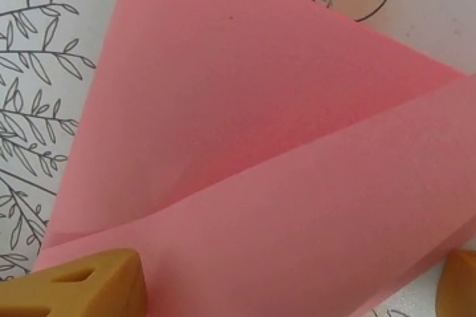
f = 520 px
<question>To line the hand up with the pink paper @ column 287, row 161, how far left or right, and how far up or down in cm? A rough figure will do. Just the number. Count left and up as positive.</question>
<answer>0, 2</answer>
<question>At what distance from the camera does the pink paper appear in cm? A rough figure will do. Just the number.</question>
<answer>9</answer>
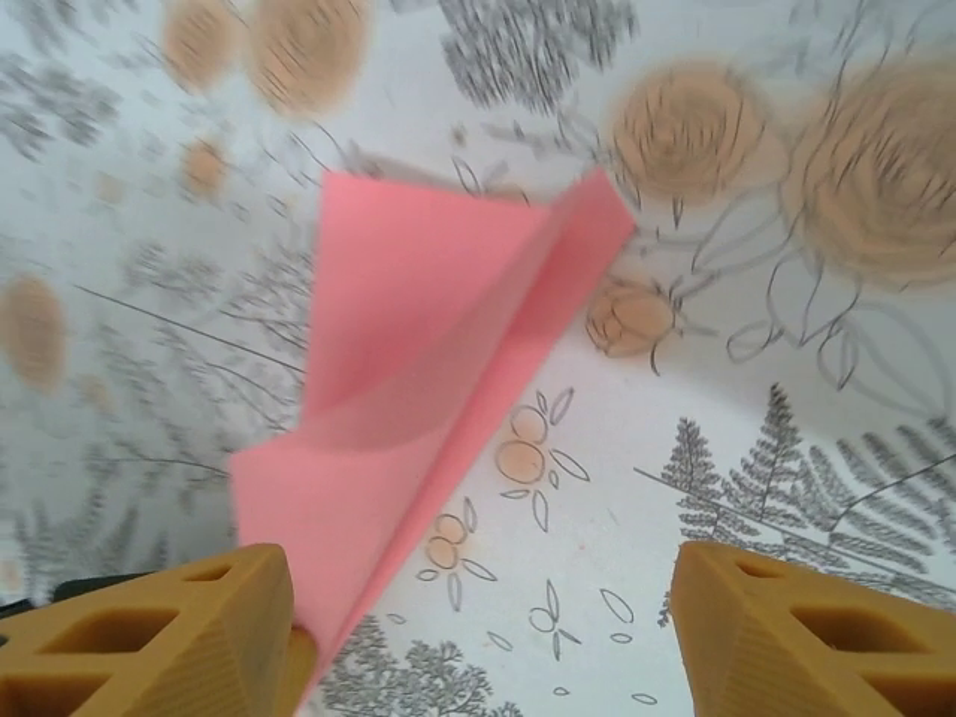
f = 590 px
<question>To line the hand up with the pink paper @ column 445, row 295, how far left or right, and how far up or down in cm? A rough figure will do. Just the number. Count left and up as positive.</question>
<answer>1, 2</answer>
<question>At what distance from the camera does the pink paper appear in cm? A rough figure will do. Just the number.</question>
<answer>15</answer>
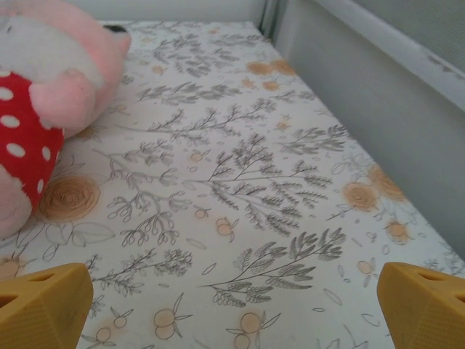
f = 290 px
<question>To line the hand up with the teddy bear, how far left or right, and how far up or down in cm? A rough figure will do. Just the number. Positive means left and up.</question>
<answer>11, 6</answer>
<question>At what distance from the camera does the teddy bear appear in cm? A rough figure will do. Just the number.</question>
<answer>17</answer>
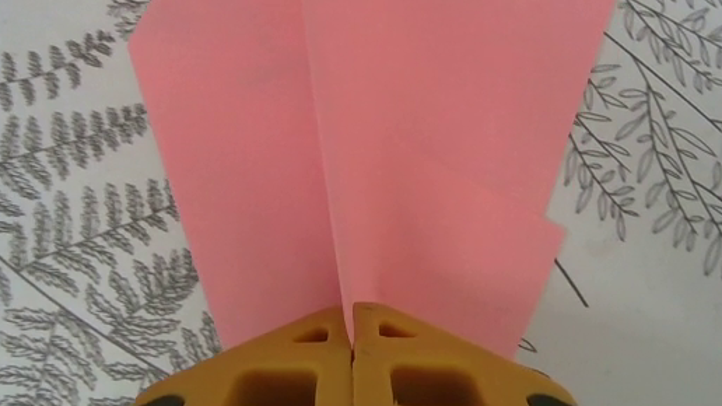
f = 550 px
<question>To line the hand up with the paper @ column 346, row 49, how far left or right, and how far up or down in cm? A rough figure will do. Just the number. Use signs: + is left and up.</question>
<answer>0, 4</answer>
<question>At what distance from the camera does the paper @ column 346, row 49 appear in cm? A rough figure will do. Just the number.</question>
<answer>12</answer>
